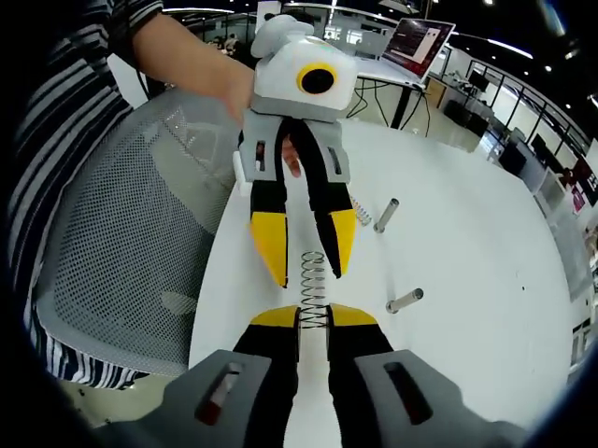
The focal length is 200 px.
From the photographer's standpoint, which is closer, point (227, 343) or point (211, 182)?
point (227, 343)

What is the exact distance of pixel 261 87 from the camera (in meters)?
0.111

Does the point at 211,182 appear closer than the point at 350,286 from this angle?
No

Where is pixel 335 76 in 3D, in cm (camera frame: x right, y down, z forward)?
(2.0, -9.7, 10.6)

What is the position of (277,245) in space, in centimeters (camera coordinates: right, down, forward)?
(-1.7, 1.5, 12.2)

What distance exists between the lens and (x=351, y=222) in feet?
0.468

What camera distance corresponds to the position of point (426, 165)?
1.275 feet

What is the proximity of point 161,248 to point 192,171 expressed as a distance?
0.127 meters

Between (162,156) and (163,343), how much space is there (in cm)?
23.1

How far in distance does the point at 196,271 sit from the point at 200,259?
0.019 m

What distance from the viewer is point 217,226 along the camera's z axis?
0.934 ft

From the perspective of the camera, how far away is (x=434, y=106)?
3515 millimetres

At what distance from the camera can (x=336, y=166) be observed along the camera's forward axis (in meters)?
0.153

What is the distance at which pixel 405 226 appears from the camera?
27.4cm

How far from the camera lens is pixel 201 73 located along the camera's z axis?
149 millimetres

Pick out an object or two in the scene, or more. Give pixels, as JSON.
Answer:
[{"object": "spring", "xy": [313, 280]}, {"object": "mesh chair", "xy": [121, 243]}]

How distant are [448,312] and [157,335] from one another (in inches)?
13.78

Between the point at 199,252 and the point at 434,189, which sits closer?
the point at 199,252
